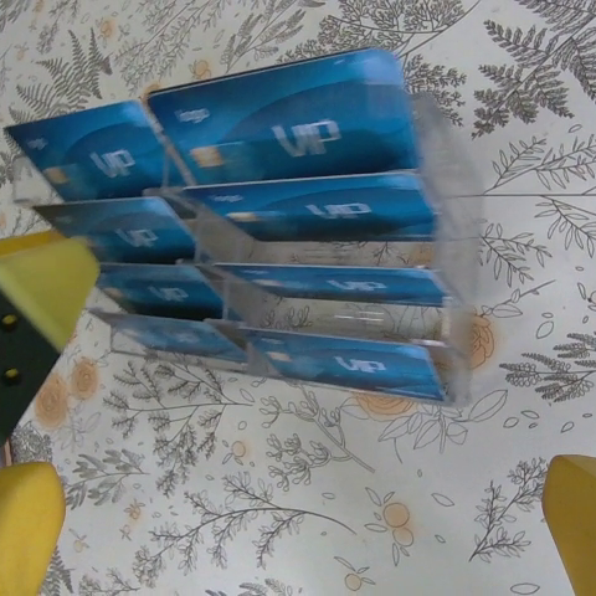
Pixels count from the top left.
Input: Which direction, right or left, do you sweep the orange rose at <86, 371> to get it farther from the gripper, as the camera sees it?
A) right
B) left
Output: B
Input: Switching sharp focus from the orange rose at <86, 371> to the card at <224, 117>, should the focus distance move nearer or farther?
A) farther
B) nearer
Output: B
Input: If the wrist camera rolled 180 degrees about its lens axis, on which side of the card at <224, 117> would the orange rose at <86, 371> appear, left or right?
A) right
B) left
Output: A
